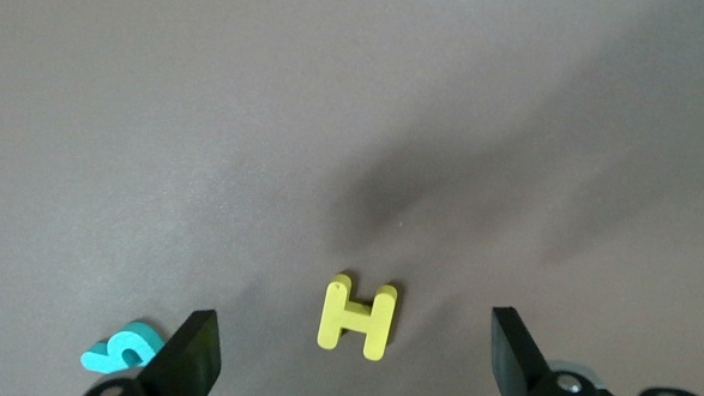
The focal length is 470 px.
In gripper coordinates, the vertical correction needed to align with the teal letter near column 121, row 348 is 36mm down.
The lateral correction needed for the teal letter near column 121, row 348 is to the left.
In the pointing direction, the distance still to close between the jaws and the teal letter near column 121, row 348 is 40mm.
